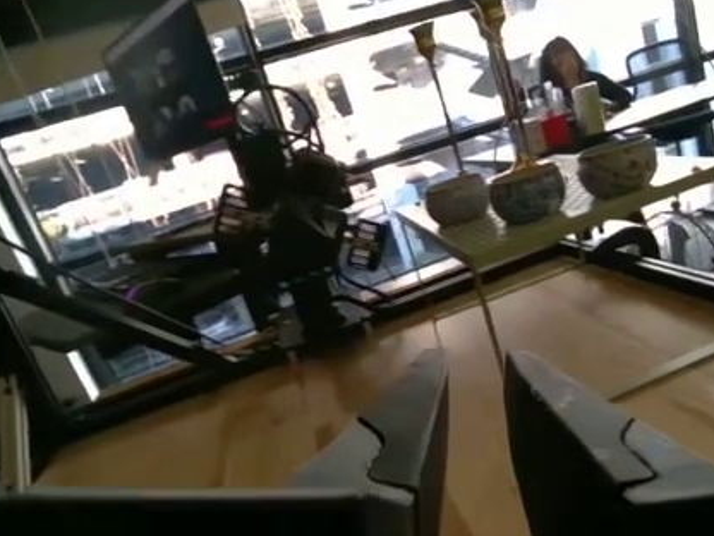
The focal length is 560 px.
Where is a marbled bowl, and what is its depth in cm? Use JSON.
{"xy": [529, 188], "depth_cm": 43.5}
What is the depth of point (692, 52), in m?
4.351
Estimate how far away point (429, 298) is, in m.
0.810
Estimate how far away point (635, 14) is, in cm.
422.3
